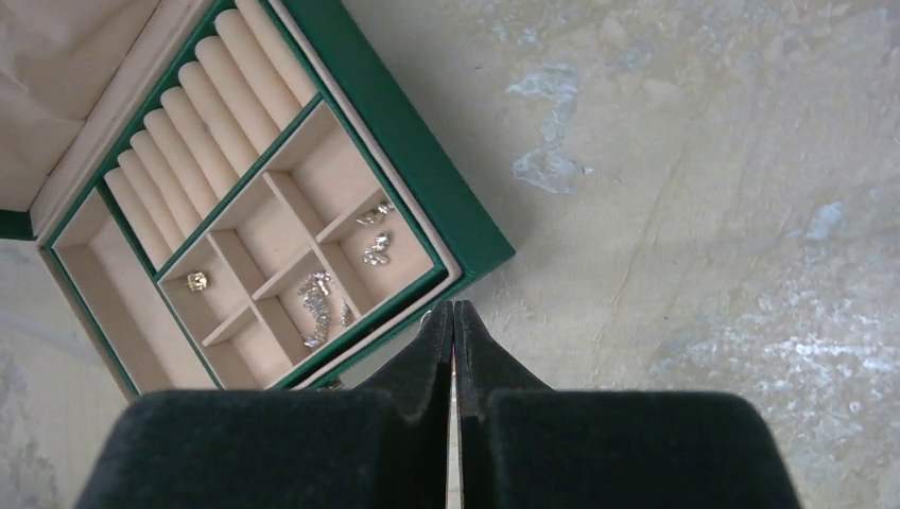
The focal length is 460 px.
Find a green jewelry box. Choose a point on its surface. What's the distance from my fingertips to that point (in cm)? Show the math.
Where the fingertips would meet: at (453, 309), depth ~ 15.0 cm
Green jewelry box: at (232, 195), depth ~ 21.4 cm
Ahead = object depth - fingertip depth = 21.4 - 15.0 = 6.4 cm
Right of the fingertips ~ -10.3 cm
Down from the fingertips ~ -4.6 cm
Distance = sqrt(ahead**2 + right**2 + down**2) = sqrt(6.4**2 + (-10.3)**2 + (-4.6)**2) = 13.0 cm
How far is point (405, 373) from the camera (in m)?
0.086
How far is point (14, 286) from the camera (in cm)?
40.2
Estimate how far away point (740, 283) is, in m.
0.193
